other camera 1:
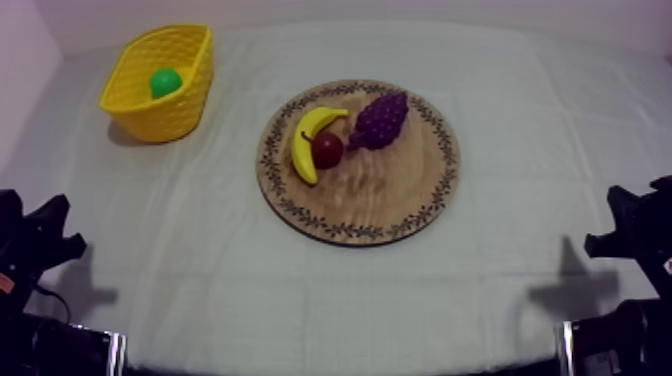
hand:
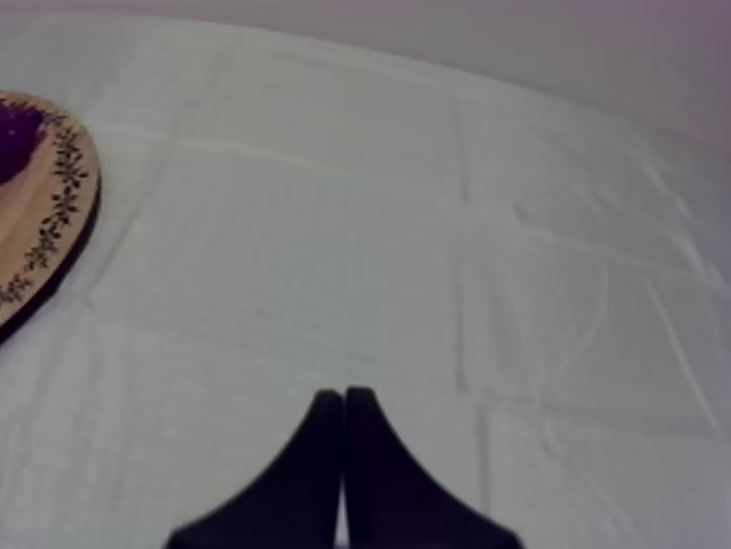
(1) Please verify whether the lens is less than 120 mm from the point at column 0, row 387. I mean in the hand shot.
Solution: no
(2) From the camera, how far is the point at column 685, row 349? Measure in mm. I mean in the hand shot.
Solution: 398
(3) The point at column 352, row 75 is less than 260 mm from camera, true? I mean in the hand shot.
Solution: no
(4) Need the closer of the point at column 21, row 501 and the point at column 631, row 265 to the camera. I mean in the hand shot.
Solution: point at column 21, row 501
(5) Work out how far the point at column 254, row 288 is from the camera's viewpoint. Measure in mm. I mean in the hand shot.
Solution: 338
